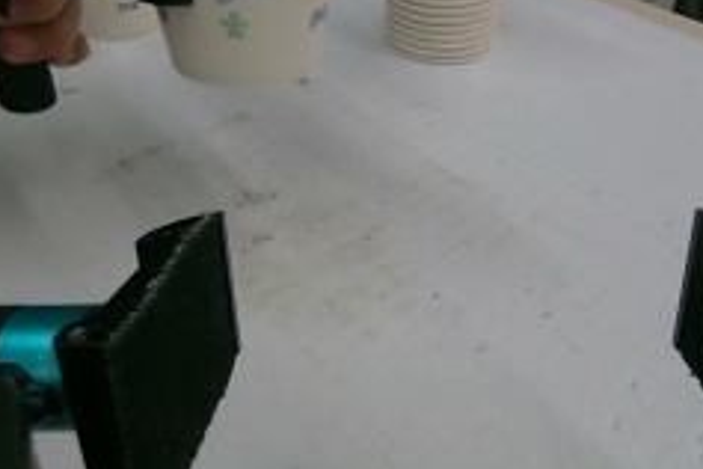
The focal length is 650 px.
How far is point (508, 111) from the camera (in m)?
0.366
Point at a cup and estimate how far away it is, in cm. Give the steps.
Location: (247, 34)
Edges: (161, 8), (327, 8)
Size in the image = 327 - 161 = 166 px
Actual size ≈ 5.2 cm
Depth = focal length * actual size / size in the image = 650 * 5.2 / 166 = 20.4 cm
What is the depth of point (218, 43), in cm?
20.3
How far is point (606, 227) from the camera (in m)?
0.295
